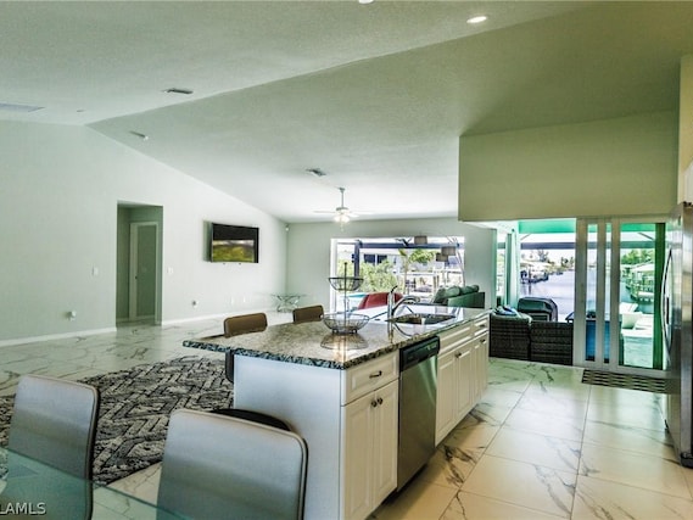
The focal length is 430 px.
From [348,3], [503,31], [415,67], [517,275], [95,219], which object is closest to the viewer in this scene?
[348,3]

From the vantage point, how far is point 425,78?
13.6 ft

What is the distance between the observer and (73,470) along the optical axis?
1.47 meters

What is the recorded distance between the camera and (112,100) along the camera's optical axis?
4.91m

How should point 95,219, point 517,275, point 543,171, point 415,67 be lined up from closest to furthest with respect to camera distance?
point 415,67
point 543,171
point 95,219
point 517,275

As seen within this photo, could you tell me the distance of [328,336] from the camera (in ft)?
7.90

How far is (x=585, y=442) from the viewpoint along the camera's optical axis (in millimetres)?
3103

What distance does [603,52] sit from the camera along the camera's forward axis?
343 cm

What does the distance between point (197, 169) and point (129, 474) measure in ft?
21.0

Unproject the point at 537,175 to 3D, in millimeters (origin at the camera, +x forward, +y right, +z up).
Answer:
(5120, 2265, 995)

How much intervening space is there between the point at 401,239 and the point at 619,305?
5516 mm

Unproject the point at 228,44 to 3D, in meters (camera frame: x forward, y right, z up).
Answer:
(3.36, -0.91, 1.67)

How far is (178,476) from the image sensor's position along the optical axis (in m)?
1.23

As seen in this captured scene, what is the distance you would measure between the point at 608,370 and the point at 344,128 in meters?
4.39

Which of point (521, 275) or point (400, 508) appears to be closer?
point (400, 508)

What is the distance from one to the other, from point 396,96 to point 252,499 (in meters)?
4.28

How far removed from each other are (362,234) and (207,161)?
4.28 meters

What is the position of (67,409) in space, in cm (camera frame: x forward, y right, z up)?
(148, -95, -51)

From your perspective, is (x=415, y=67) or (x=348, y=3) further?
(x=415, y=67)

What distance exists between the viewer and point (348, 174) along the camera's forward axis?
725 centimetres

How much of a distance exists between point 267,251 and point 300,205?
1.79 metres

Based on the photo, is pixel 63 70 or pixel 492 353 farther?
pixel 492 353

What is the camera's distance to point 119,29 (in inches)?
119
